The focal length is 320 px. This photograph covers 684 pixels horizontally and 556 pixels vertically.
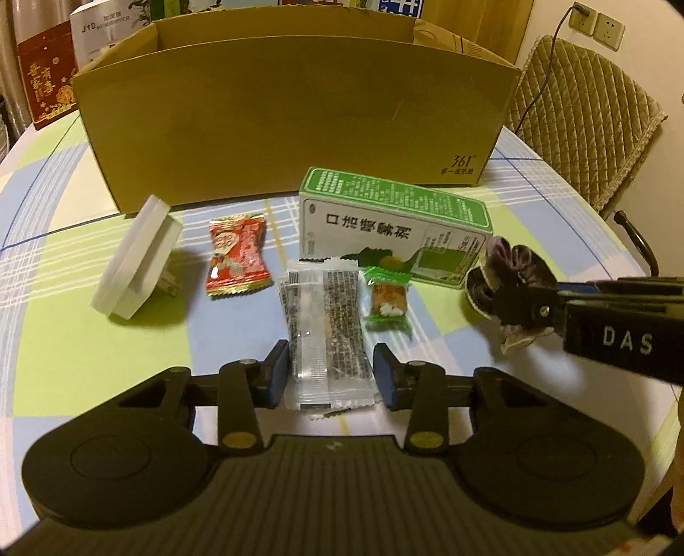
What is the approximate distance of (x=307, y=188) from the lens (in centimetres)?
17.7

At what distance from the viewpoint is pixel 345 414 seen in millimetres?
152

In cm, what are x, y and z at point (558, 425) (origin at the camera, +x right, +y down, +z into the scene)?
(5.2, 3.6, 5.4)

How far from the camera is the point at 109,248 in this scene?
0.681 feet

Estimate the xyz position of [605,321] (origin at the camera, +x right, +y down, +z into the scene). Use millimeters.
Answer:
(87, 16, 74)

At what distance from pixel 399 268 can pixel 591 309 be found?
0.131m

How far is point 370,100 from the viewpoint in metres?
0.198

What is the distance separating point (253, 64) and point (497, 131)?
0.211 m

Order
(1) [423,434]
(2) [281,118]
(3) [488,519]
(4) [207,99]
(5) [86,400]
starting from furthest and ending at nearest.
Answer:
(2) [281,118]
(4) [207,99]
(5) [86,400]
(1) [423,434]
(3) [488,519]

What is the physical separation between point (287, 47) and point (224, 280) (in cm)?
14.9

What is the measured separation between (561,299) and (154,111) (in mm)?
249

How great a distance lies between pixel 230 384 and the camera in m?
0.086

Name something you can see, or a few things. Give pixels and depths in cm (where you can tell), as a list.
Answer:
- bench (86, 342): 15.7 cm
- clear snack packet (326, 338)

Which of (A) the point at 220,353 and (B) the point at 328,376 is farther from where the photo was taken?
(A) the point at 220,353

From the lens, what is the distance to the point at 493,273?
0.159 m

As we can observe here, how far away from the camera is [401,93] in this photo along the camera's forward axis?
0.645ft

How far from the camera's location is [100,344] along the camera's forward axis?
0.518 ft

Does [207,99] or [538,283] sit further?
[207,99]
